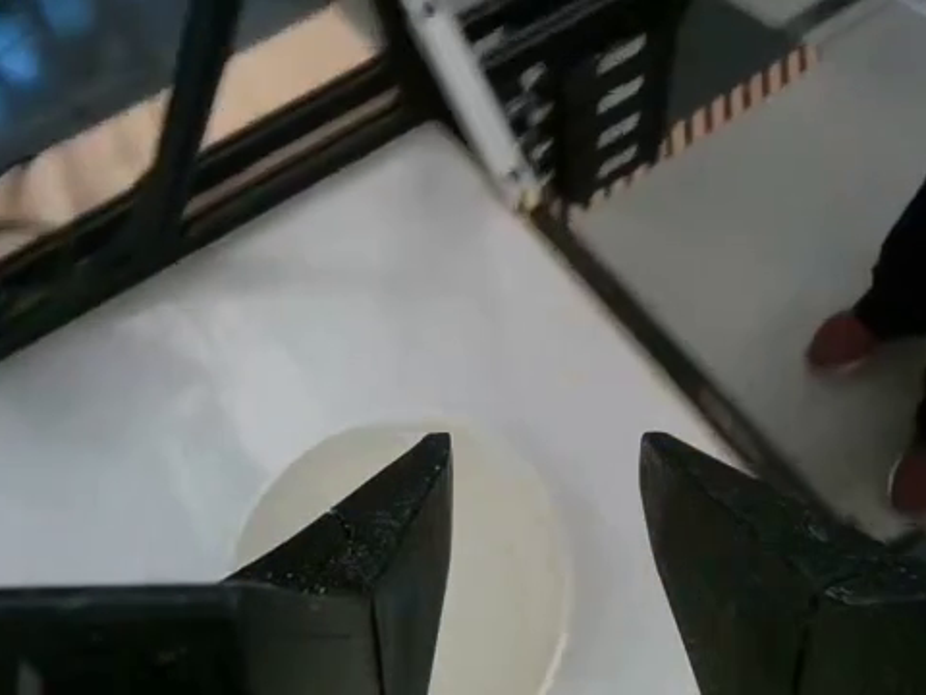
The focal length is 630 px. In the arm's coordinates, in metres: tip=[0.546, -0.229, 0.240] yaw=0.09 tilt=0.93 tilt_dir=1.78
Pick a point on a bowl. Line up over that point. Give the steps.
Bowl: pixel (485, 541)
Where the gripper would land: (586, 646)
Gap right in the image ≈ -0.049 m
Gap up in the image ≈ 0.051 m
Image right, in the arm's axes = (cos(yaw), sin(yaw)) = (cos(0.09), sin(0.09)) = (0.996, 0.090)
Image up, in the arm's axes = (-sin(yaw), cos(yaw)) = (-0.090, 0.996)
Move = gap right × image right + gap up × image up = -0.049 × (0.996, 0.090) + 0.051 × (-0.090, 0.996) = (-0.053, 0.046) m
Target = tip + move = (0.546, -0.229) + (-0.053, 0.046) = (0.493, -0.183) m
Distance to move = √((-0.053)² + 0.046²) = 0.070 m
Lined up already (within 0.02 m)? 0.070 ≥ 0.02, so no
